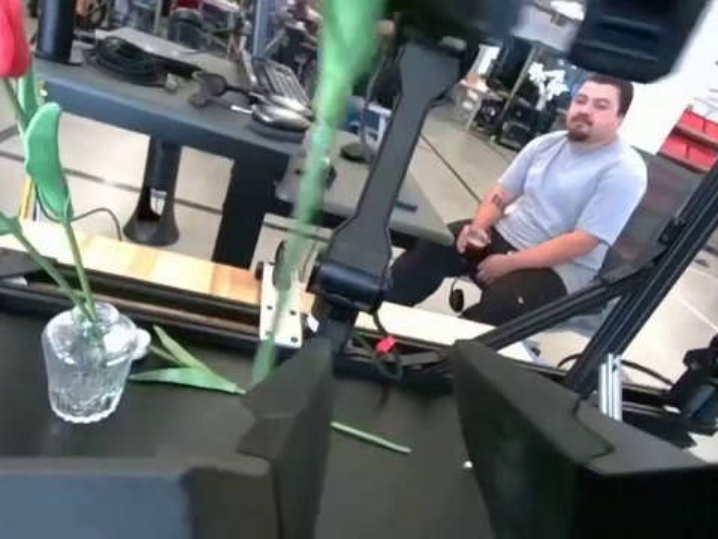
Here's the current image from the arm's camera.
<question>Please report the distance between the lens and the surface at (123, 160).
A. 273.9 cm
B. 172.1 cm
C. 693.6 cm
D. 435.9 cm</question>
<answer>A</answer>
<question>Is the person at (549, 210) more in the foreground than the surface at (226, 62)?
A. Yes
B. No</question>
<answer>B</answer>
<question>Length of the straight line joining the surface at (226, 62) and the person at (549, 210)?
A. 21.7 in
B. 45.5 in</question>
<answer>B</answer>
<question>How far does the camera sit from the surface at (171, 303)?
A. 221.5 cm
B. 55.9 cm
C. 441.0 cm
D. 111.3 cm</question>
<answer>B</answer>
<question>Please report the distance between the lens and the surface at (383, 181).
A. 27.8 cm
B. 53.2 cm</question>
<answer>B</answer>
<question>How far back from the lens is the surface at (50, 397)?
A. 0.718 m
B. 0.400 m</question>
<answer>B</answer>
